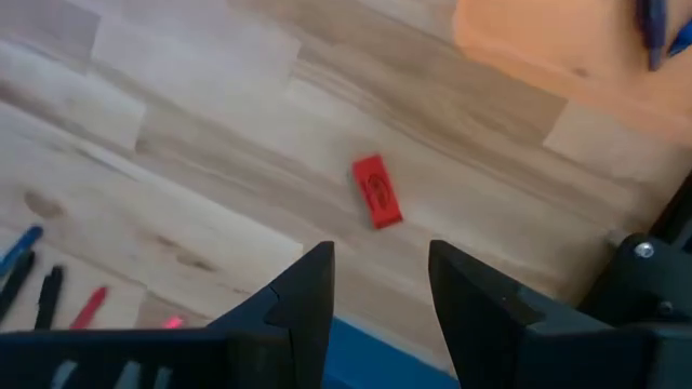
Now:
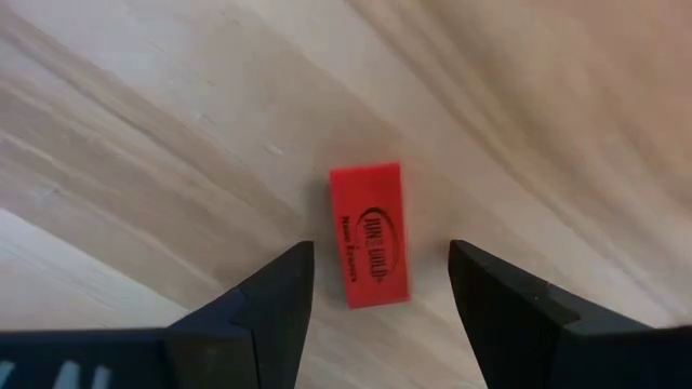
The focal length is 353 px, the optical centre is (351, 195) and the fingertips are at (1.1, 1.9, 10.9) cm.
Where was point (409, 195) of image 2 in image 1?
[390, 168]
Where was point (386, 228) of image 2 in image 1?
[381, 183]
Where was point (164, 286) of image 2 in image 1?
[292, 233]
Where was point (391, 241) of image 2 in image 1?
[384, 188]
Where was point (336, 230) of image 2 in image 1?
[360, 188]
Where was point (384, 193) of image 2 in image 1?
[376, 167]
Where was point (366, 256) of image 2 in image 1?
[375, 198]
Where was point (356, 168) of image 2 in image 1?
[362, 159]
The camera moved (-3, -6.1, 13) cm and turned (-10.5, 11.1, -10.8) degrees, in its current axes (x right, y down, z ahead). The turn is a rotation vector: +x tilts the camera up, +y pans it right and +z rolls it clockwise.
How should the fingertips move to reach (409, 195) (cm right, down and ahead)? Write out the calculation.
Match in image 1: (390, 168)
Lens distortion: small
Without the rotation = (390, 168) rotated by (10.5, -11.1, 10.8) degrees = (332, 103)
Disparity in y = 103 - 195 = -92 px
Pixels from centre = 103 - 195 = -92 px
Depth = (focal length * move down - pixels from centre * move ahead) / disparity = (353 * (-6.1) - (-92) * 13) / (-92) = (-2153.3 - (-1196)) / (-92) = -957.3 / (-92) = 10.4 cm
Right of the camera = (x - centre x) * depth / focal length = (409 - 351) * 10.4 / 353 = 1.7 cm
Down from the camera = (y - centre y) * depth / focal length = (195 - 195) * 10.4 / 353 = 0.0 cm
Offset = (right, down, depth) - fingertips = (1.7, 0.0, 10.4) - (1.1, 1.9, 10.9) = (0.6, -1.9, -0.5) cm
Between the fingers? no
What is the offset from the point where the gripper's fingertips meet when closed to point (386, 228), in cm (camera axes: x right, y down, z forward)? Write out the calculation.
Match in image 1: (381, 183)
Lens distortion: small
Without the rotation = (381, 183) rotated by (10.5, -11.1, 10.8) degrees = (321, 117)
Disparity in y = 117 - 228 = -111 px
Pixels from centre = 117 - 195 = -78 px
Depth = (focal length * move down - pixels from centre * move ahead) / disparity = (353 * (-6.1) - (-78) * 13) / (-111) = (-2153.3 - (-1014)) / (-111) = -1139.3 / (-111) = 10.3 cm
Right of the camera = (x - centre x) * depth / focal length = (386 - 351) * 10.3 / 353 = 1.0 cm
Down from the camera = (y - centre y) * depth / focal length = (228 - 195) * 10.3 / 353 = 1.0 cm
Offset = (right, down, depth) - fingertips = (1.0, 1.0, 10.3) - (1.1, 1.9, 10.9) = (-0.1, -0.9, -0.6) cm
Between the fingers? maybe
